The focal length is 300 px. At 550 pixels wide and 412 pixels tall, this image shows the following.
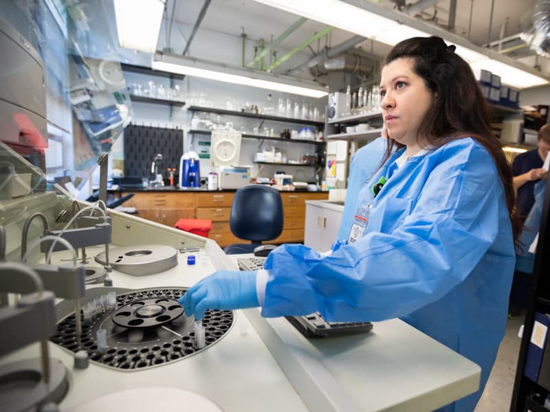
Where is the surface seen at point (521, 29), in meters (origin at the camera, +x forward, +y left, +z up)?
(4.12, -3.40, 2.43)

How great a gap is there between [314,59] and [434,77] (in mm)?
4378

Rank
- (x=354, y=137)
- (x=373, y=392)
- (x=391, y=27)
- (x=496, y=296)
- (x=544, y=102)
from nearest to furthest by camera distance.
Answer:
(x=373, y=392)
(x=496, y=296)
(x=391, y=27)
(x=354, y=137)
(x=544, y=102)

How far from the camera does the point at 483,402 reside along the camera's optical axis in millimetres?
1575

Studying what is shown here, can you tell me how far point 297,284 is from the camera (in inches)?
20.1

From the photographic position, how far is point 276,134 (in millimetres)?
5383

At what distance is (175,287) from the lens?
761mm

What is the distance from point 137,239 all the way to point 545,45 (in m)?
3.48

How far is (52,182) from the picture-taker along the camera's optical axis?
3.30 feet

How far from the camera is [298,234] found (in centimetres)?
452

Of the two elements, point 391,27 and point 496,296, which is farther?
point 391,27

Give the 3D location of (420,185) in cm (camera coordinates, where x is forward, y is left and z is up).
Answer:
(78, -38, 5)

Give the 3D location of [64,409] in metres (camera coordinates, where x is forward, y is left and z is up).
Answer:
(0.36, 0.26, -0.25)

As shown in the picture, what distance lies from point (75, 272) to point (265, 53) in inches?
194

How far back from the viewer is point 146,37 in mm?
2713

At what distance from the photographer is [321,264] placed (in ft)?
1.70

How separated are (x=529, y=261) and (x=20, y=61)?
3.29 m

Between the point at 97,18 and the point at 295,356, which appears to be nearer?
the point at 295,356

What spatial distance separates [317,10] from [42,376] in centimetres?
238

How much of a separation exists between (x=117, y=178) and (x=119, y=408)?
3.79 meters

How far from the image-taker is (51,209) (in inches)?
36.2

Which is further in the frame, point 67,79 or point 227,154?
point 227,154

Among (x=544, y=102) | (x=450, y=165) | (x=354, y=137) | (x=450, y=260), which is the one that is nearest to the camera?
(x=450, y=260)
